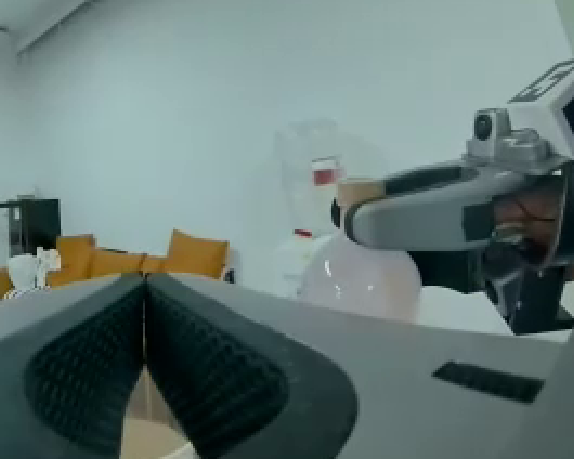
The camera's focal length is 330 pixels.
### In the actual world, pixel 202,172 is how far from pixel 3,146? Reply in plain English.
It comes to 267 centimetres.

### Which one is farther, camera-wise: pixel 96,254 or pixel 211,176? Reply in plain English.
Looks like pixel 96,254.

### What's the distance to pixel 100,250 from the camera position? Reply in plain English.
It's roughly 240 centimetres from the lens.

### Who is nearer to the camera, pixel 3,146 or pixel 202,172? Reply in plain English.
Pixel 202,172 is nearer the lens.

